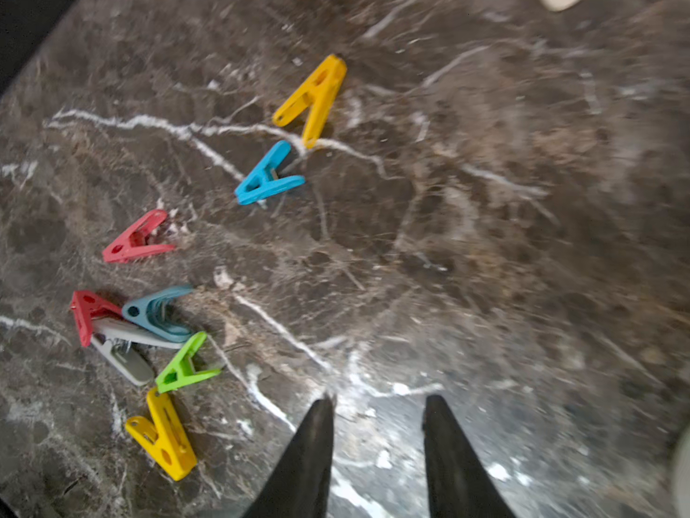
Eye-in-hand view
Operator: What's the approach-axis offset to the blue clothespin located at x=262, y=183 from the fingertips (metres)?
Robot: about 0.147 meters
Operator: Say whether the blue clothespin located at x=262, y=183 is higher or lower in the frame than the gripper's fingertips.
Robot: higher
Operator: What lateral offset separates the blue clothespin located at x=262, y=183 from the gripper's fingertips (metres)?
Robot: left: 0.081 meters
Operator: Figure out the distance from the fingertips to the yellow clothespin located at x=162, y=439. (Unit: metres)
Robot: about 0.196 meters
